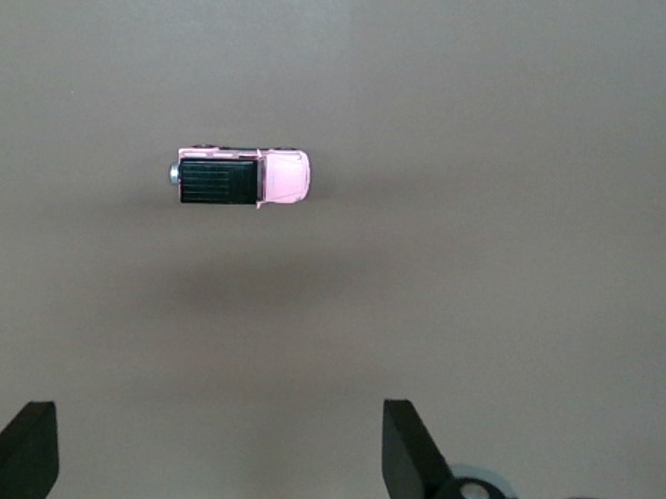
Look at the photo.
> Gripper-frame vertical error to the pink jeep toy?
In the wrist camera image, the vertical offset of the pink jeep toy from the gripper's pointing line is 5.8 centimetres up.
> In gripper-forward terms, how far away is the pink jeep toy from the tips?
The approach-axis offset between the TCP and the pink jeep toy is 33.9 centimetres.
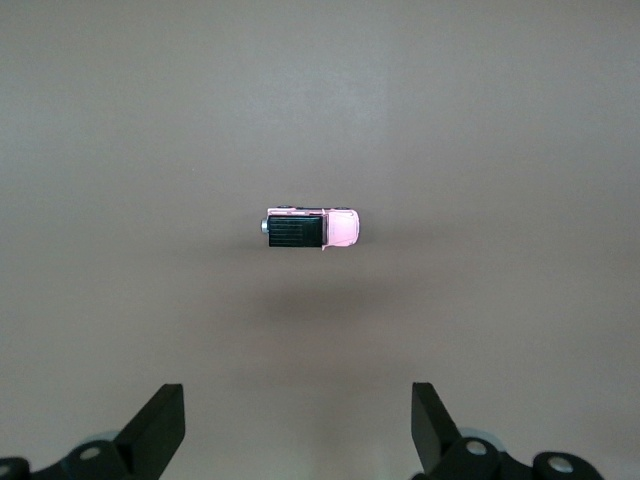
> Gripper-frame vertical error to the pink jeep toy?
In the wrist camera image, the vertical offset of the pink jeep toy from the gripper's pointing line is 5.7 centimetres up.
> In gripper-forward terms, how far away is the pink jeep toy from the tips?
The approach-axis offset between the TCP and the pink jeep toy is 34.0 centimetres.
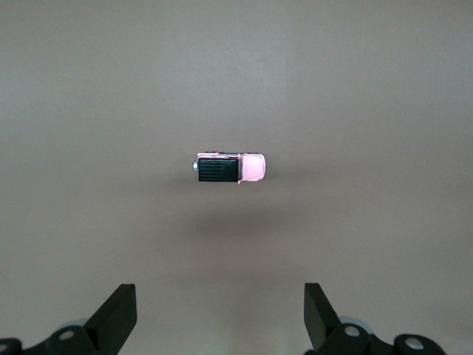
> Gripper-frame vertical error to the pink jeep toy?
In the wrist camera image, the vertical offset of the pink jeep toy from the gripper's pointing line is 5.7 centimetres up.
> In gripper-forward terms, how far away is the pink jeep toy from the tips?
The approach-axis offset between the TCP and the pink jeep toy is 34.0 centimetres.
